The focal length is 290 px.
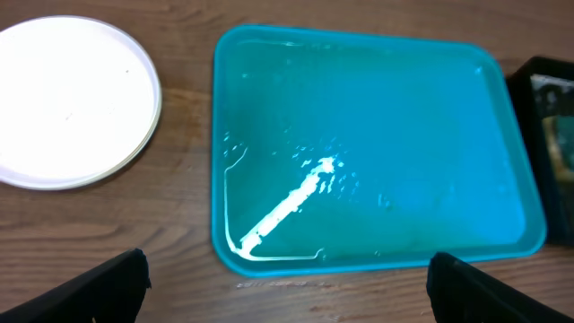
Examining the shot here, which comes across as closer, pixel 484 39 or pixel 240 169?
pixel 240 169

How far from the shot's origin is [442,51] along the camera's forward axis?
16.88 inches

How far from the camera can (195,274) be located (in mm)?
291

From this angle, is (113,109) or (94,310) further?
(113,109)

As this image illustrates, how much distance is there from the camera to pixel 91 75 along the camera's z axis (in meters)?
0.319

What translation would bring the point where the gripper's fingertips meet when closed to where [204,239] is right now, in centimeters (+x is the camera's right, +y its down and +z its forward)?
(-8.6, 4.6, 20.7)

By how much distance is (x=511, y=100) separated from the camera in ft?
1.380

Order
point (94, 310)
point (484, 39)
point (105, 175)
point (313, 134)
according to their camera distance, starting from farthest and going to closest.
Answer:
point (484, 39)
point (313, 134)
point (105, 175)
point (94, 310)

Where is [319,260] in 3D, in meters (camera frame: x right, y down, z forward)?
(0.034, 0.106, 0.314)

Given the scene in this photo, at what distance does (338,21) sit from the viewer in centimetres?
42.1

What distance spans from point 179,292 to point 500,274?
0.374 metres

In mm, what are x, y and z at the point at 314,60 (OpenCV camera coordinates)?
(35, -135, 388)

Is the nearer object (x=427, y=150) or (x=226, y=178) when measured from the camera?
(x=226, y=178)

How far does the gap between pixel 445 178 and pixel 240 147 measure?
26.3 centimetres

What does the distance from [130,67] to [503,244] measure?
492mm

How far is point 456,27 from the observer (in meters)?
0.464

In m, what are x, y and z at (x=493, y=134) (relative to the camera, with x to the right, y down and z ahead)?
(0.292, -0.040, 0.411)

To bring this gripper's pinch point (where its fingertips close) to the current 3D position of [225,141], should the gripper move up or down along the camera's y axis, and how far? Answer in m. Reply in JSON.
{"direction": "up", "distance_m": 0.057}

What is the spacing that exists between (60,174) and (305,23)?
0.348 metres

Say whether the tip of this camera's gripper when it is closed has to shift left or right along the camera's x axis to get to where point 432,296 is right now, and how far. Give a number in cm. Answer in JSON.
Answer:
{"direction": "right", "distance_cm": 4.8}

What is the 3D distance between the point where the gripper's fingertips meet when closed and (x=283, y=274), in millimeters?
210

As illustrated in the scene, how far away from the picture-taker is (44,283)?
264 mm

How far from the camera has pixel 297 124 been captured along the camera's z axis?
1.173 ft

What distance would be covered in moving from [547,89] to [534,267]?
27.6 cm

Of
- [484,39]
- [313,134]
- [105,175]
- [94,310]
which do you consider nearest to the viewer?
[94,310]

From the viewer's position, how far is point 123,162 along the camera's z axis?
0.295 meters

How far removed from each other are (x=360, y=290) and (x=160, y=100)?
30.1 cm
